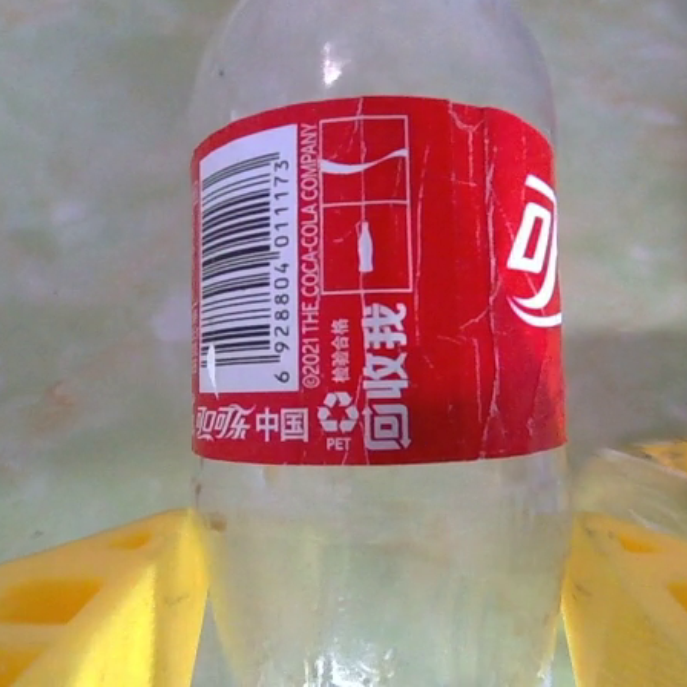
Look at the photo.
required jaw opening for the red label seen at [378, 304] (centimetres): 5.1
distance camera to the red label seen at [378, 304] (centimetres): 7.2
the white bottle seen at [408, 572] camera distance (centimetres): 7.0
